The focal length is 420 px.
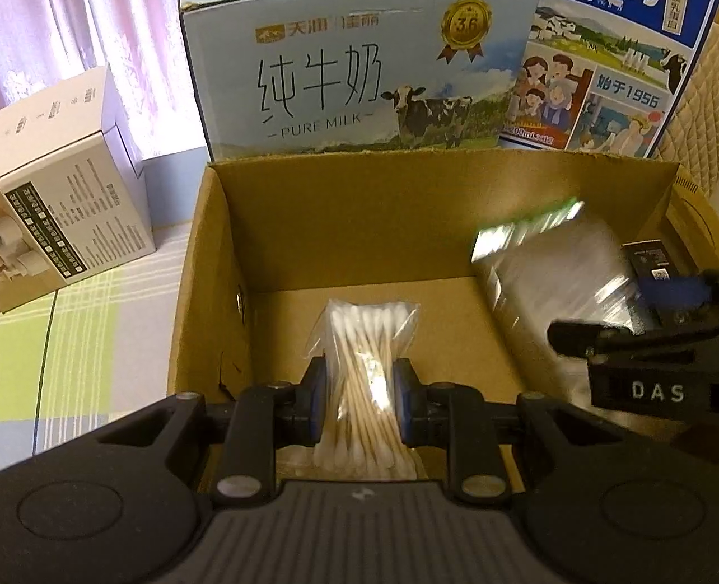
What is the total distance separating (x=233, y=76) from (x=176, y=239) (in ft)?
0.539

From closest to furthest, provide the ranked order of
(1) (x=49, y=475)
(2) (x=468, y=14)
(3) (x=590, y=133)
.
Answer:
(1) (x=49, y=475), (2) (x=468, y=14), (3) (x=590, y=133)

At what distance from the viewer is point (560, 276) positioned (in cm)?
25.1

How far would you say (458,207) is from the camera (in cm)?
25.4

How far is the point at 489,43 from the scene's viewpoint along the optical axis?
275 millimetres

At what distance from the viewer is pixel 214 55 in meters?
0.212

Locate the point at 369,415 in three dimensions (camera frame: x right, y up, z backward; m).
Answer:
(0.003, -0.041, -0.135)

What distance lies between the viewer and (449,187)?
240 mm

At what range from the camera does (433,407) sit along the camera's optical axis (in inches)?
4.02

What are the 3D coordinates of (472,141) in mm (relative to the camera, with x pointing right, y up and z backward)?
(106, 141, -365)

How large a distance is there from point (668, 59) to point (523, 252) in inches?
10.85

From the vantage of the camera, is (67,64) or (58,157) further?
(67,64)

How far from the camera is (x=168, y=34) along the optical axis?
916 millimetres

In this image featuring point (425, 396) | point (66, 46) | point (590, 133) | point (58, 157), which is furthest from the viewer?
point (66, 46)

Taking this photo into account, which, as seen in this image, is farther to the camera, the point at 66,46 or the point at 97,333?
the point at 66,46

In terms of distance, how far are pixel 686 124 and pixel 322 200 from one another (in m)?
0.608

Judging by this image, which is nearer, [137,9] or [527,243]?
[527,243]

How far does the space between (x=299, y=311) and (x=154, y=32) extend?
3.530ft

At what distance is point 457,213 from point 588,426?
0.648 feet

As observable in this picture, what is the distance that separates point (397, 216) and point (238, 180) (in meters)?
0.099

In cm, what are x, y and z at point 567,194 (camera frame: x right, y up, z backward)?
(14.1, 6.4, -25.2)

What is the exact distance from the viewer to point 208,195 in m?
0.195

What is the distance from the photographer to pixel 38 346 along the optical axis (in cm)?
27.2
